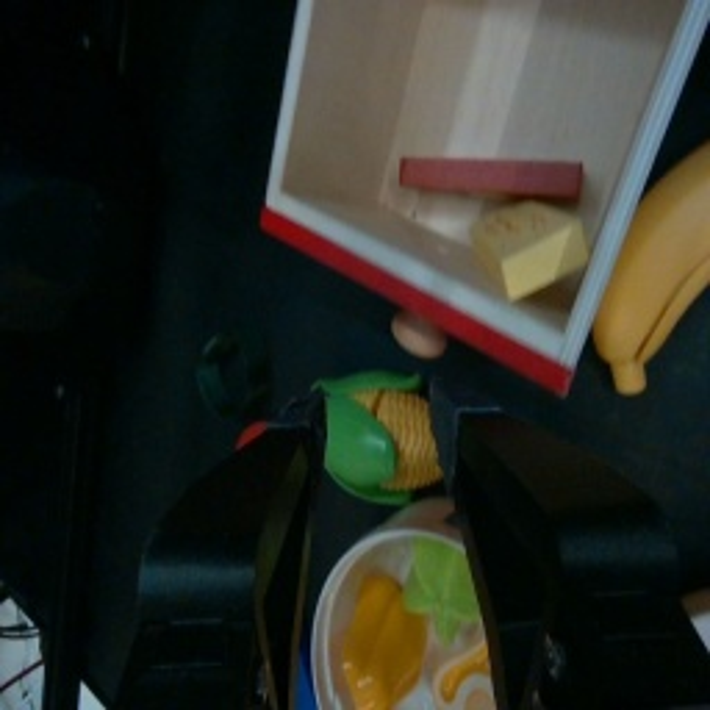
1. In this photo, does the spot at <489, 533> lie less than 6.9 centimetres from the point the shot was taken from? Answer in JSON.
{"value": false}
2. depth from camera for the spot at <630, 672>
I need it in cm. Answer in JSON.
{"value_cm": 6.4}
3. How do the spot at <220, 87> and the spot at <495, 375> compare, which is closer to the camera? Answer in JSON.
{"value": "spot at <495, 375>"}
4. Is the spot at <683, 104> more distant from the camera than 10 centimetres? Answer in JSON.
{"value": true}
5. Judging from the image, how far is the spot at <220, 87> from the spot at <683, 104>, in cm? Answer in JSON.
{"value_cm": 26.5}
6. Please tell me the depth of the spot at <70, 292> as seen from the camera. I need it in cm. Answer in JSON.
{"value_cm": 29.5}
